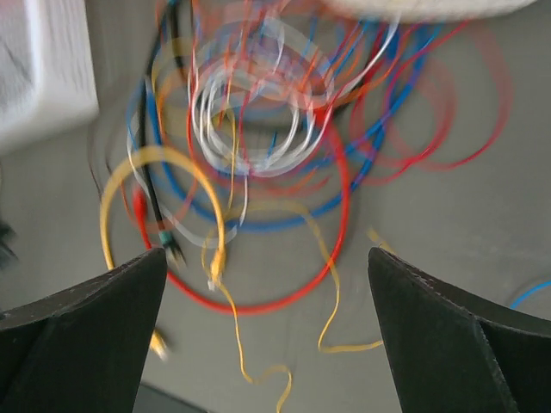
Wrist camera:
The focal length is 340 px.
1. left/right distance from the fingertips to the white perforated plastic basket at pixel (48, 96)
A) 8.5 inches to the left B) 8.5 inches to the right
A
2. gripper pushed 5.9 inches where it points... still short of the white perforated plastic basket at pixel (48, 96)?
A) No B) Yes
B
